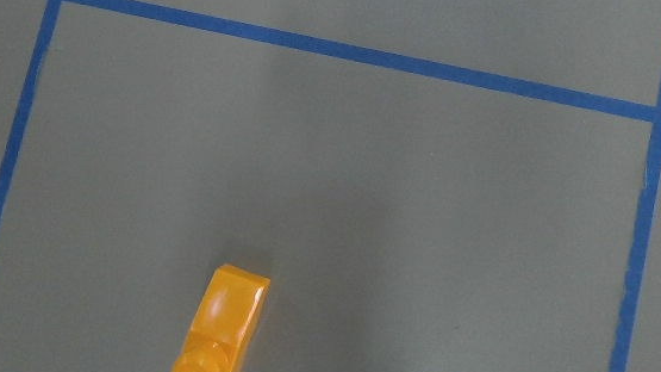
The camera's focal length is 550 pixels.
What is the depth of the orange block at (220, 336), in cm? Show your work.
Real span: about 3.3 cm
Edge pixels: (192, 324), (246, 347)
Apparent span = sqrt((246 - 192)^2 + (347 - 324)^2) = 59 px
Distance from the camera = focal length * real span / apparent span = 550 * 3.3 / 59 = 30.8 cm
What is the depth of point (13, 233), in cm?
35.7
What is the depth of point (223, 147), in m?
0.355
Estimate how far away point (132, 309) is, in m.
0.348
